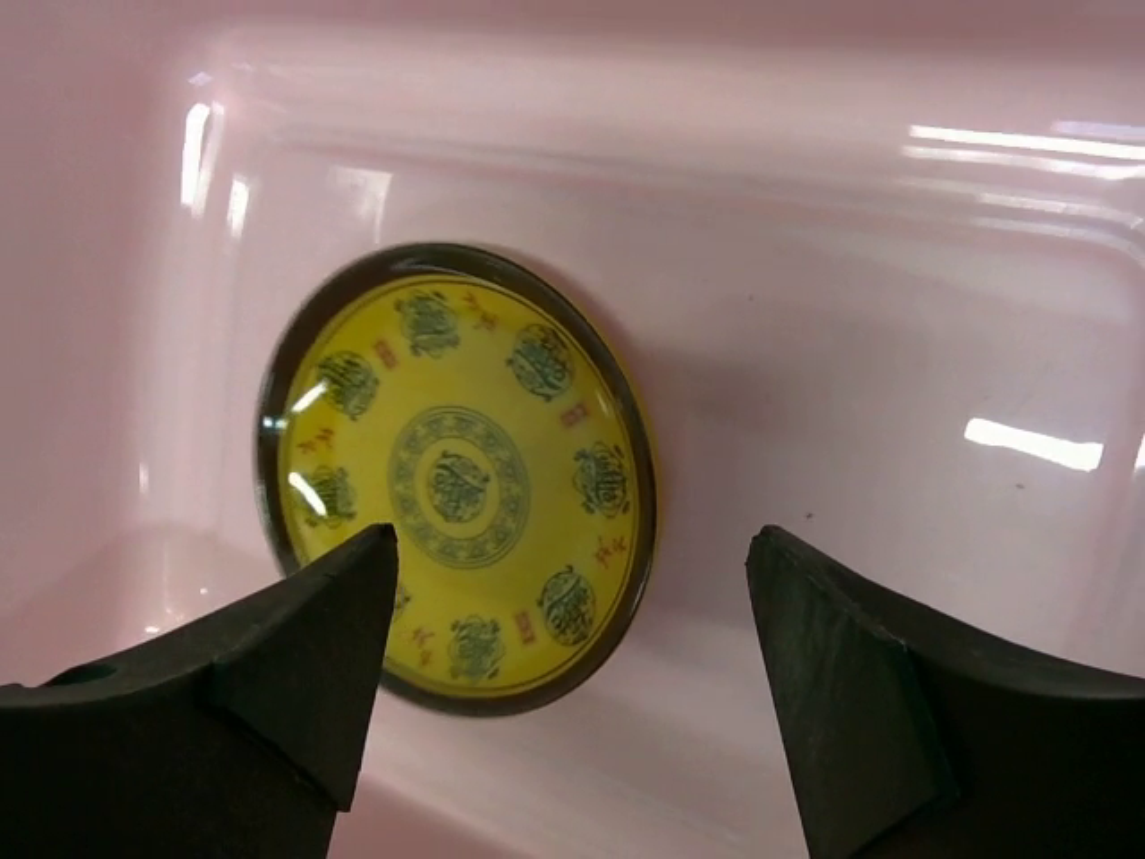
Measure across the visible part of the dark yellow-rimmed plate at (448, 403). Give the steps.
Actual size ≈ 15.1 cm
Opposite edges: (309, 301), (612, 648)
Size in pixels = √((612 - 309)² + (648 - 301)²) = 461 px
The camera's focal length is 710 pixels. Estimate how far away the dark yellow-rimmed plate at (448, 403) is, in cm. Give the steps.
Depth = focal length × actual size / size in pixels = 710 × 15.1 / 461 = 23.3 cm
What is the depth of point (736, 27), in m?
0.183
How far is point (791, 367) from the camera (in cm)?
19.9
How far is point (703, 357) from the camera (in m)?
0.208
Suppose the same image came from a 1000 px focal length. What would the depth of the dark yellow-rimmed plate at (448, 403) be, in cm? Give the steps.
Depth = focal length × actual size / size in pixels = 1000 × 15.1 / 461 = 32.8 cm
